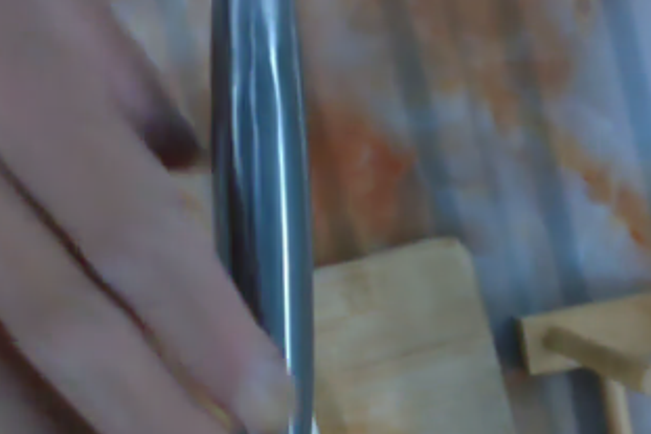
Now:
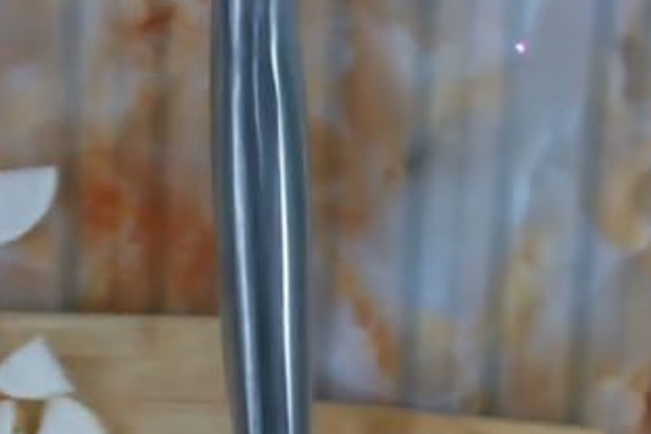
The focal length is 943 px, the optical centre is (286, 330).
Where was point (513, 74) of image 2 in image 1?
out of view
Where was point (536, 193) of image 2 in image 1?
out of view
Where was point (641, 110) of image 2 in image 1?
out of view
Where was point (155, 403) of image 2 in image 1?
[387, 362]
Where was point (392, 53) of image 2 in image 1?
out of view
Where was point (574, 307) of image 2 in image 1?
out of view
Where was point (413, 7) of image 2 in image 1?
out of view
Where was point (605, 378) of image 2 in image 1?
out of view
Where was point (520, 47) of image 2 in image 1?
out of view
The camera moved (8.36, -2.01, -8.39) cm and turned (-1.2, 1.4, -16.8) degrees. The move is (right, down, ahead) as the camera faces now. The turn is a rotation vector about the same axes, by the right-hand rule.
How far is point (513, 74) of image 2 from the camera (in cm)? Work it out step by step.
Same point in image 1: out of view, so can't triangulate
Estimated depth ≈ 42.9 cm
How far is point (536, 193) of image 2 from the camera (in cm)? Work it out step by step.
Same point in image 1: out of view, so can't triangulate
Estimated depth ≈ 43.5 cm
